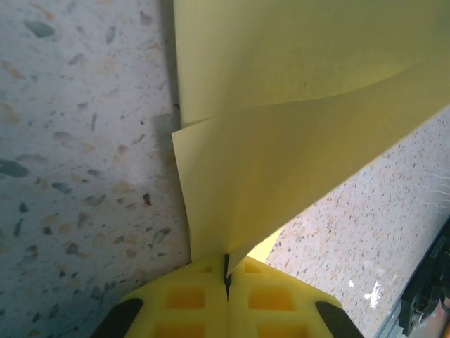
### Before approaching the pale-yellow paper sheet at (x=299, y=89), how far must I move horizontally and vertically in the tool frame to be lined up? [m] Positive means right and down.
0.025, -0.053

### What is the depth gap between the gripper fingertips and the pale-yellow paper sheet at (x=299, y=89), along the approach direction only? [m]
0.035

